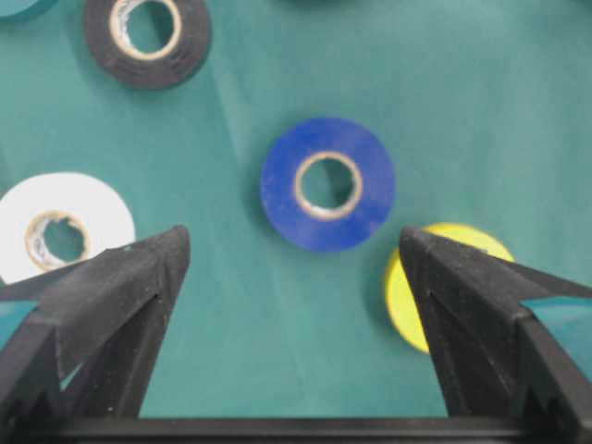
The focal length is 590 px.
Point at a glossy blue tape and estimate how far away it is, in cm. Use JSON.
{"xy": [328, 183], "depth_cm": 34.3}
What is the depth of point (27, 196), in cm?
32.5
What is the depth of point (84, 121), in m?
0.338
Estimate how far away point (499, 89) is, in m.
0.337
